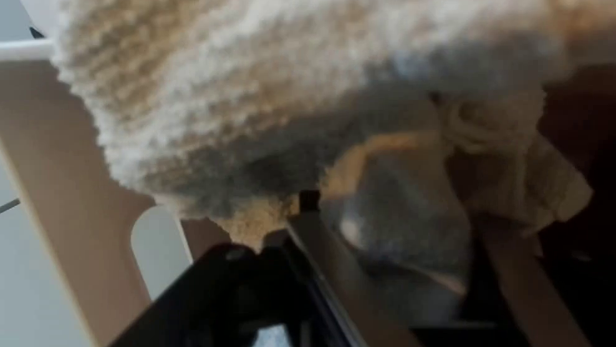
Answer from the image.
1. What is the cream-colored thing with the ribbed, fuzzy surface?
A cloth, probably a towel
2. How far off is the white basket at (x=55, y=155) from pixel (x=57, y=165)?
roughly 0.2 inches
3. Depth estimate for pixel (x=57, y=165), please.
roughly 7.5 inches
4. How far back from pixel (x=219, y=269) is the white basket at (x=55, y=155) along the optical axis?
roughly 3.5 inches
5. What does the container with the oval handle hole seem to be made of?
It seems to be made of smooth, hard plastic.
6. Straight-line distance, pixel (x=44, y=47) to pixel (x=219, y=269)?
roughly 3.6 inches
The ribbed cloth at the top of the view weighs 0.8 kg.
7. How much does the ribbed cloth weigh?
The ribbed cloth weighs 0.8 kg.
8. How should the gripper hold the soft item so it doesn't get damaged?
Gently, without snagging or pulling threads
